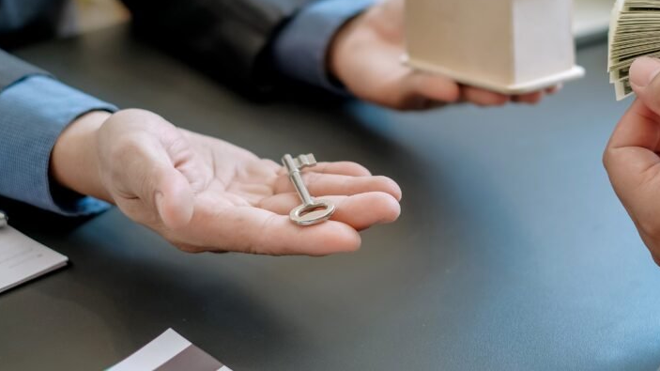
I'd like the distance from the camera to the silver key near (310, 203). A rough figure will do.
73 cm.
How far from the light blue shirt cuff near (29, 143) is the silver key near (310, 203)? A rough figure will do.
19 cm.
Tell me how far into the scene the light blue shirt cuff near (29, 143) sits, measured from the camera. A rough figure will do.
82 cm.
How far is the surface at (421, 132) to the surface at (439, 283)? A rough figure will do.
18 cm.
Please determine whether the surface at (556, 233) is closer to the camera than the surface at (421, 132). Answer yes or no.
Yes.
How much distance separates the camera from the surface at (439, 283)? A rough figure will do.
76 cm.
